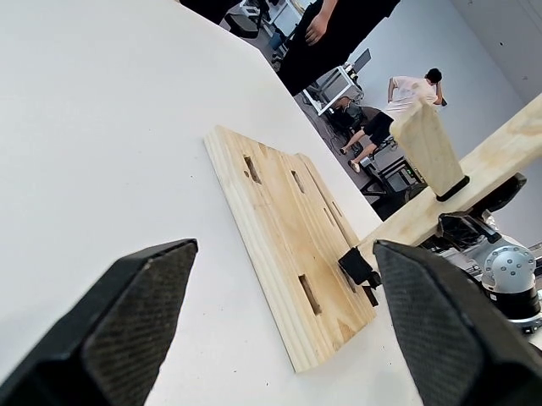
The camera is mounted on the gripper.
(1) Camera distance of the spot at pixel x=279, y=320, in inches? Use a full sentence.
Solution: Relative to the camera, the spot at pixel x=279, y=320 sits at a depth of 8.5 inches.
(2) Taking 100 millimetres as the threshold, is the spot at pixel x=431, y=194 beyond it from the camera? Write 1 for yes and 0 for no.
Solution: 1
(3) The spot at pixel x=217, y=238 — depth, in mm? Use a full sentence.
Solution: The spot at pixel x=217, y=238 lies at roughly 223 millimetres from the camera.
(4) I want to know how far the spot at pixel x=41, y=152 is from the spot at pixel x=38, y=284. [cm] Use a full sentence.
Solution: A straight line from the spot at pixel x=41, y=152 to the spot at pixel x=38, y=284 would be 8.5 centimetres long.
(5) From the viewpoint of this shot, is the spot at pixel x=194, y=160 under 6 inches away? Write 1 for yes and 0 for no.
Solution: 0
